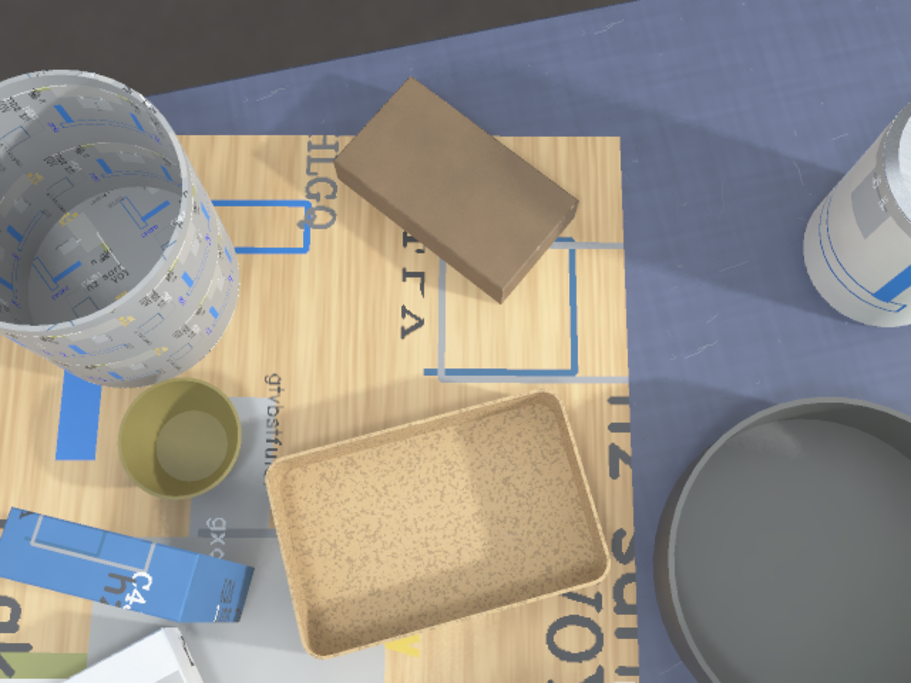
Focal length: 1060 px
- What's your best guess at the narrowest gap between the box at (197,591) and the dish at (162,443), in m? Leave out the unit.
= 0.019
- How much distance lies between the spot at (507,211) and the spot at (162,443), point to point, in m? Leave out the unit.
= 0.193
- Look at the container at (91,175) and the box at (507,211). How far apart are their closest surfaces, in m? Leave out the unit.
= 0.060
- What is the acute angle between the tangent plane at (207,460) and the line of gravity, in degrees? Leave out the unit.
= 90
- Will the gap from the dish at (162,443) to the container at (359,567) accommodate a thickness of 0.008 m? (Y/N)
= Y
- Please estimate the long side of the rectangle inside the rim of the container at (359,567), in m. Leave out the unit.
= 0.132
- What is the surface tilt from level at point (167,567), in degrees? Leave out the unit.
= 0
